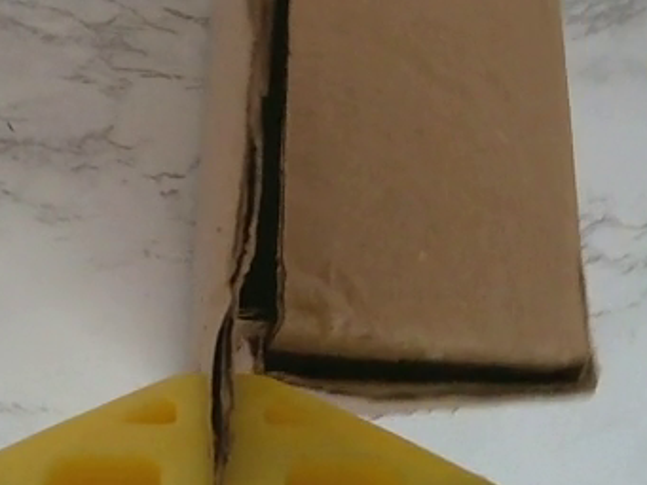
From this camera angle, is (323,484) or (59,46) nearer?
(323,484)

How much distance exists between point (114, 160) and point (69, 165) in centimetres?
1.7

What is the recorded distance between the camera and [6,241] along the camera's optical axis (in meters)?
0.26

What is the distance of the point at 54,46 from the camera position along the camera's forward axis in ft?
0.90

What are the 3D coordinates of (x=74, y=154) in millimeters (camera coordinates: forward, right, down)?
(269, -94, -33)

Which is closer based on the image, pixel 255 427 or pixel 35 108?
pixel 255 427

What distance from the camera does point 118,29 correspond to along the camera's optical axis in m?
0.28

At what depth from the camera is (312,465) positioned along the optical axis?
73 mm

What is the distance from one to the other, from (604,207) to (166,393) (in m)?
0.30

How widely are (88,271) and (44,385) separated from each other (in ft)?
0.14

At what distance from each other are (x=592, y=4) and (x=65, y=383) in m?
0.29

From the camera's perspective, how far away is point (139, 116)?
281 mm

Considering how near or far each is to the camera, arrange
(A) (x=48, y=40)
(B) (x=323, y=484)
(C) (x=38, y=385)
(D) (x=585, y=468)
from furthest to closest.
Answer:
1. (D) (x=585, y=468)
2. (A) (x=48, y=40)
3. (C) (x=38, y=385)
4. (B) (x=323, y=484)

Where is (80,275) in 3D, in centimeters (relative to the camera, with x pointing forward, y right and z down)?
(26.2, -8.8, 1.2)

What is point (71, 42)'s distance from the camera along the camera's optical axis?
27.7 cm

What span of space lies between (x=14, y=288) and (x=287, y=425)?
203 mm

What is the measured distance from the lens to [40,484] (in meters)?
0.07

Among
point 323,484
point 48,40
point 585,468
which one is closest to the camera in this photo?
point 323,484

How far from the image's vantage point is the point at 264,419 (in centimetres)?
8.1

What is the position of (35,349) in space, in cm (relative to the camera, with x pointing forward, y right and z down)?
(25.2, -10.1, 3.8)

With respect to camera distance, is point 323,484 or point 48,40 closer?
point 323,484

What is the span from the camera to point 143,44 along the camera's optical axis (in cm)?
28.7

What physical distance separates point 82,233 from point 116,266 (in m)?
0.02
